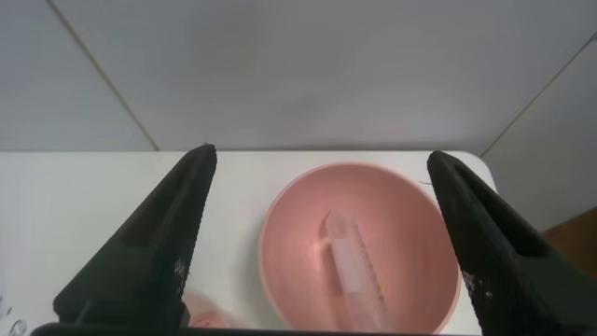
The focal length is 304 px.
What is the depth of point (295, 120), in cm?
31.5
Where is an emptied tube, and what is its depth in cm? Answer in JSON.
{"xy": [350, 266], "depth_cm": 27.5}
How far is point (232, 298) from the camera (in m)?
0.28
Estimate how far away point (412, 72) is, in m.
0.26
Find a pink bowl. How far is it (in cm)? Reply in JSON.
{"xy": [279, 244], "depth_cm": 25.0}
